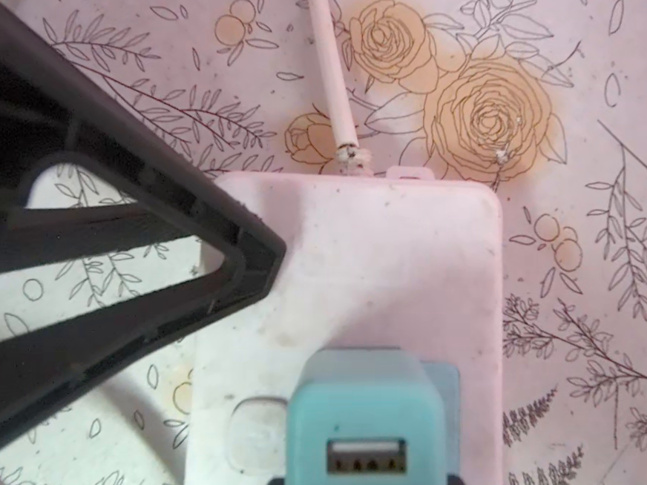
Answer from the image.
Between the power strip located at (358,246) and the spot at (42,347), which is at greater depth? Answer in a sentence.
Answer: Depth comparison of the power strip located at (358,246) and the spot at (42,347): the farther is the power strip located at (358,246).
How far does the camera sit from the spot at (203,412)? Answer in a sentence.
Answer: The spot at (203,412) appears at a camera distance of 12.5 cm.
Estimate the distance that separates the spot at (92,477) and the spot at (203,412). Answer in a sentence.
Answer: As the crow flies, the spot at (92,477) to the spot at (203,412) is 5.5 cm.
How far away from the viewer does the spot at (79,428) sit? Tell me briefly.
Answer: The spot at (79,428) is at a depth of 15.6 cm.
how far away is the power strip located at (358,246) from the spot at (28,165)
Answer in a sentence.
Answer: The vector from the spot at (28,165) to the power strip located at (358,246) has a length of 7.7 cm.
how far is it the spot at (566,24) to the spot at (42,347)
Reply in plain English.
Answer: Straight-line distance, the spot at (566,24) to the spot at (42,347): 17.1 cm.
Guess how far the spot at (569,162) is from the lens. Answer in a sentence.
Answer: From the viewpoint of this photo, the spot at (569,162) is 15.6 cm away.
closest to cam between the spot at (28,165) and the spot at (92,477)? Answer in a sentence.
Answer: Depth-wise, of the spot at (28,165) and the spot at (92,477), the nearer is the spot at (28,165).
